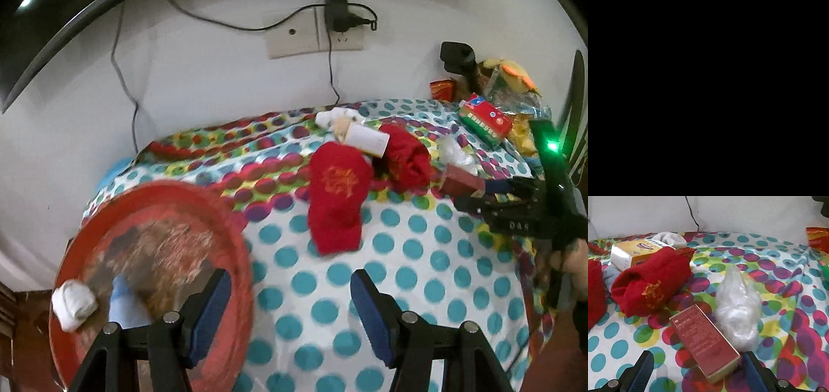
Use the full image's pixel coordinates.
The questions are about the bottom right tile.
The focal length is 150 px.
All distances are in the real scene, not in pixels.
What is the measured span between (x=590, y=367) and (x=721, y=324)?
0.15 meters

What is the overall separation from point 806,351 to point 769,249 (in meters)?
0.19

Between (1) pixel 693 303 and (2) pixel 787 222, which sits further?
(2) pixel 787 222

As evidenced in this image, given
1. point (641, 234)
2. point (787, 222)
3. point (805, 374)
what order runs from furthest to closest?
point (641, 234)
point (787, 222)
point (805, 374)

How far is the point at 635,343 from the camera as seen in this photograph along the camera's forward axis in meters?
0.14

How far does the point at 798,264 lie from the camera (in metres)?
0.19

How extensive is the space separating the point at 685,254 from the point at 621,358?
0.14 metres

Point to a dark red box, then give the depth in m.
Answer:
(704,343), 0.102 m

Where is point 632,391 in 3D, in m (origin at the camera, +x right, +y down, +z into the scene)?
(-0.041, 0.052, 0.061)

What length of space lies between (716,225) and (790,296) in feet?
0.76

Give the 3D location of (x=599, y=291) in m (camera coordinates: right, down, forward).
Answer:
(-0.138, -0.008, 0.156)

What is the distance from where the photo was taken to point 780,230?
10.72 inches

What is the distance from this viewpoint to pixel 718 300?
0.431 ft

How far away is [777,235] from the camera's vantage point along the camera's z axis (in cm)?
28.2

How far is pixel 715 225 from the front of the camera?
1.012 feet

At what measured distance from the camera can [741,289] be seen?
0.13 metres

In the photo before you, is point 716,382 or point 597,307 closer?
point 716,382

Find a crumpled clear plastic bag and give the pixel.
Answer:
(737, 309)

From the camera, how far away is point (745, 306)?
0.12 m
